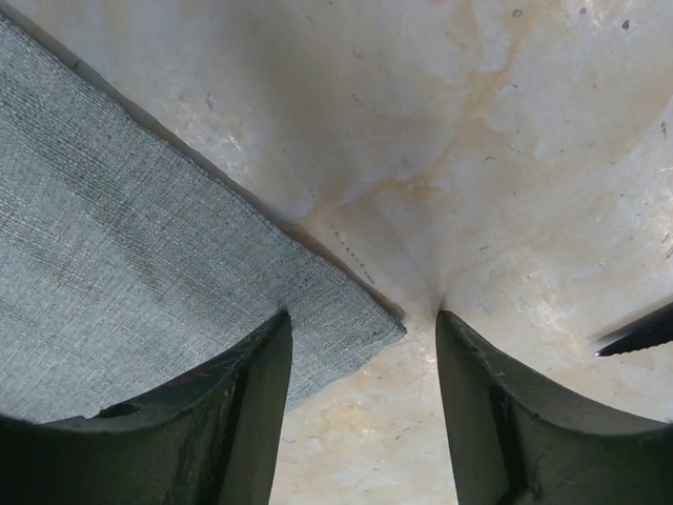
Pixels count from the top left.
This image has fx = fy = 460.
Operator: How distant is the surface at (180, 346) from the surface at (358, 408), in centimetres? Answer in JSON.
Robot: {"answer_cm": 7.2}
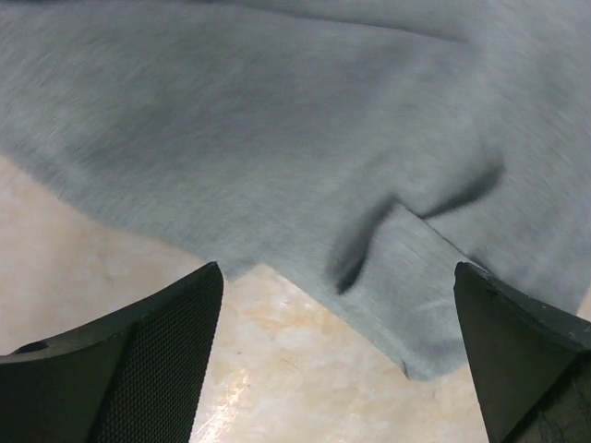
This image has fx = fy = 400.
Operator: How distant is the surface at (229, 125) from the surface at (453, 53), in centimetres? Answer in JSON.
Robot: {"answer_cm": 12.7}
